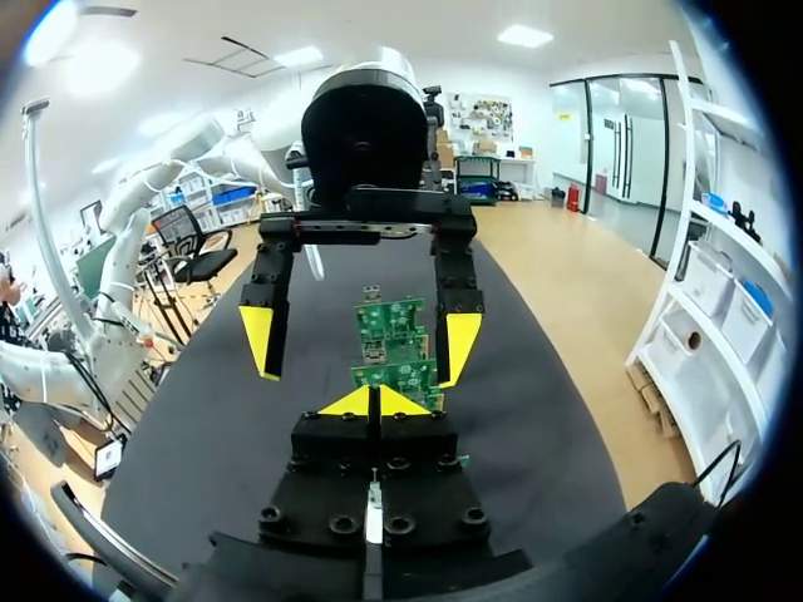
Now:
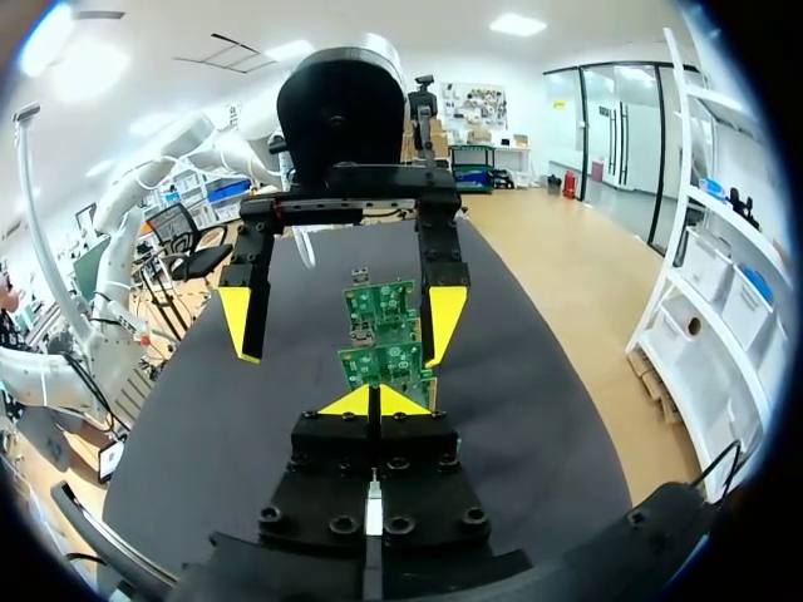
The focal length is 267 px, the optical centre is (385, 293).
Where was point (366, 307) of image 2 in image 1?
[377, 324]
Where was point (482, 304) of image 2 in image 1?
[488, 320]
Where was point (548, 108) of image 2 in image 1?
[554, 120]
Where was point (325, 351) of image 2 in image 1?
[334, 362]
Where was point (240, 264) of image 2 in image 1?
[261, 283]
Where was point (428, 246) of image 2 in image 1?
[445, 273]
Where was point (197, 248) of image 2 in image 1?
[201, 252]
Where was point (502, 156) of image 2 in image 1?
[507, 168]
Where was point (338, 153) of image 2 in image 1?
[358, 175]
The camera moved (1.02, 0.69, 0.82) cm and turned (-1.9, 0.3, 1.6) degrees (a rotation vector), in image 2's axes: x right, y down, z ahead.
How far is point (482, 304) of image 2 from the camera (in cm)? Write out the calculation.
Same point in image 1: (488, 320)
Lens distortion: small
With the camera's turn undone = (488, 320) rotated by (1.9, -0.3, -1.6) degrees = (487, 308)
Disparity in x = 487 - 482 = 5 px, too small to triangulate
Depth ≈ 42.2 cm
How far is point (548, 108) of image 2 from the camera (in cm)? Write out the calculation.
Same point in image 1: (554, 120)
Lens distortion: too large to triangulate
Depth ≈ 302.2 cm
